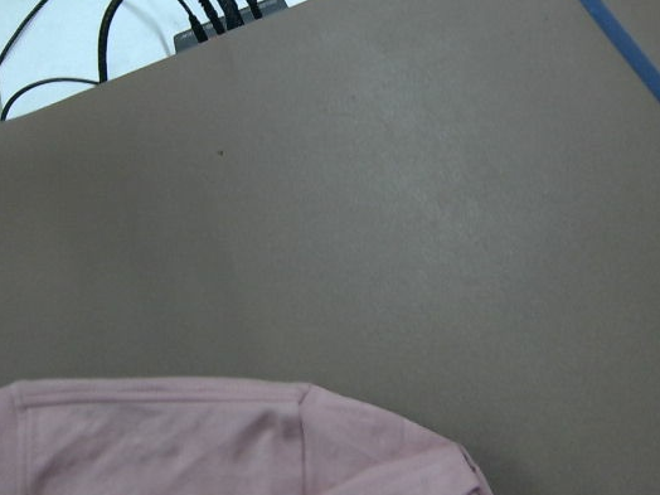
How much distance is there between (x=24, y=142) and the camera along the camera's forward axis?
33.8 cm

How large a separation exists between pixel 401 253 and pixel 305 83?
0.115 metres

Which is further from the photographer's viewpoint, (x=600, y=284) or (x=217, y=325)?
(x=217, y=325)

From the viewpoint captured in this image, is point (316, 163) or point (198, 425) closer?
point (198, 425)

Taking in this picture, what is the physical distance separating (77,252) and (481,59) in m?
0.233

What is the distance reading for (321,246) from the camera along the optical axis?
0.917ft

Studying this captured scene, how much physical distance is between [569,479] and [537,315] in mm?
65

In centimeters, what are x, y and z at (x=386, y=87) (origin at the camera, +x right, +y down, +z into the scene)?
(3.0, -8.6, 30.9)

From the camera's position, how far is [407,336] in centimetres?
25.5

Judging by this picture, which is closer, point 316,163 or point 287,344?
point 287,344

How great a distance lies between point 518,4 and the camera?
315 mm

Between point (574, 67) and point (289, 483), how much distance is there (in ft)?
0.796

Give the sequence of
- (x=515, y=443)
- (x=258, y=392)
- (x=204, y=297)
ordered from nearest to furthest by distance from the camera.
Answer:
(x=515, y=443), (x=258, y=392), (x=204, y=297)

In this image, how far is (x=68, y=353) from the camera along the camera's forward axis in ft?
0.923

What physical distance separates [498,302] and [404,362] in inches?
1.91

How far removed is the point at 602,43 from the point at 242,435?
26.3cm

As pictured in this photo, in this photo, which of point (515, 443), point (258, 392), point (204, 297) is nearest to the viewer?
point (515, 443)

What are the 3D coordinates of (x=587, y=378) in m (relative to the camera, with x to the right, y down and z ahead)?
(0.105, 0.054, 0.235)

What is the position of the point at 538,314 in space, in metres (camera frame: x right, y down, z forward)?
(0.090, 0.029, 0.248)

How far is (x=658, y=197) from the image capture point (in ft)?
0.848

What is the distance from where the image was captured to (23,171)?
12.98 inches

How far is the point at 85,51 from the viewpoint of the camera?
1.642 ft

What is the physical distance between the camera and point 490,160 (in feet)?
0.922
